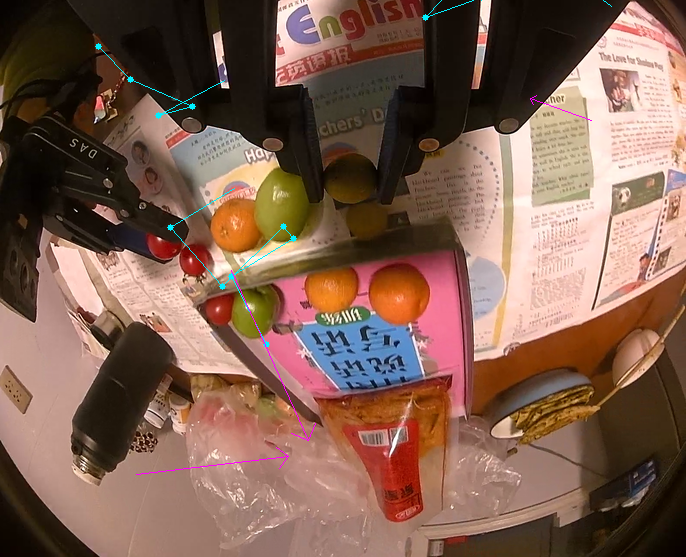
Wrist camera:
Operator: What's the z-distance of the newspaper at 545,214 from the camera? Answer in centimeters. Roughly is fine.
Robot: About 16 cm
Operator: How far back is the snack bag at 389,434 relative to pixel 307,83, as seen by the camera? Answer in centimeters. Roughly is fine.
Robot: About 14 cm
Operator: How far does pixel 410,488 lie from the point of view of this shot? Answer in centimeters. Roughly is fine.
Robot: About 26 cm
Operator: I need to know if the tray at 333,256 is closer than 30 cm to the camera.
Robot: Yes
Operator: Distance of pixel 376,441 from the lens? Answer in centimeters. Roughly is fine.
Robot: About 27 cm
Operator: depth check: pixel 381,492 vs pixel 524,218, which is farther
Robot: Pixel 381,492
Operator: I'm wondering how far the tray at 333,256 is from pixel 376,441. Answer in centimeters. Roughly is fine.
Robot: About 23 cm
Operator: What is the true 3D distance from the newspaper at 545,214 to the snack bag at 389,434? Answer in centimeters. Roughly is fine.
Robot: About 28 cm
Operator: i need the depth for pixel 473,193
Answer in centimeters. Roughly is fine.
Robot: About 16 cm
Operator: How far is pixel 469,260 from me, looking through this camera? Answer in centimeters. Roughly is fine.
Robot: About 19 cm
